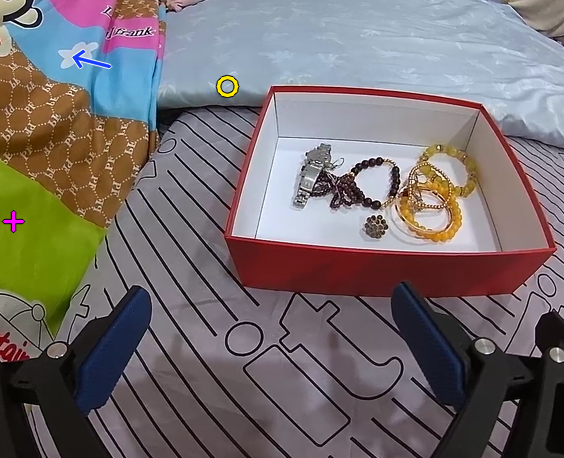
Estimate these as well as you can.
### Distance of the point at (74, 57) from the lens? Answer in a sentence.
The point at (74, 57) lies at roughly 0.289 m from the camera.

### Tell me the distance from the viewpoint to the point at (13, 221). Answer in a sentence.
The distance between the camera and the point at (13, 221) comes out to 0.191 m.

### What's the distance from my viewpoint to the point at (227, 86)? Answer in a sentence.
From the lens, the point at (227, 86) is about 0.328 m away.

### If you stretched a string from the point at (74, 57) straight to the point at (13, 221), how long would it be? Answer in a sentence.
The 3D distance between the point at (74, 57) and the point at (13, 221) comes to 0.254 m.

